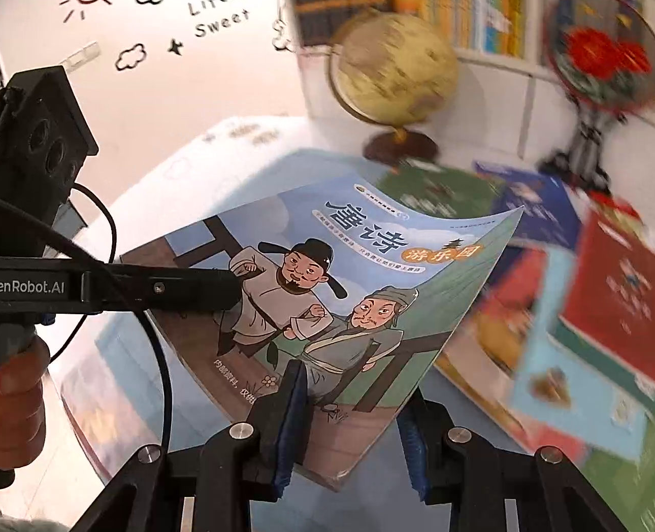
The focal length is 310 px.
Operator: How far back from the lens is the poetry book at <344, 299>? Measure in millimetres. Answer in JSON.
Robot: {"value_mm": 141}
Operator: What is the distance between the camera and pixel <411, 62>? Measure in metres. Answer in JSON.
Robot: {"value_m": 0.337}
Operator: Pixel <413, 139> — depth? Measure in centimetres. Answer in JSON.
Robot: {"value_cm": 51.7}
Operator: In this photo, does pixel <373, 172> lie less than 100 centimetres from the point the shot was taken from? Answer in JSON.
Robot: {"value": true}
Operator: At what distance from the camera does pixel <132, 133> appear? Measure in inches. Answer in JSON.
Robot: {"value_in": 50.2}
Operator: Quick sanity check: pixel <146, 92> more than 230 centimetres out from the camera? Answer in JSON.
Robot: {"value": false}
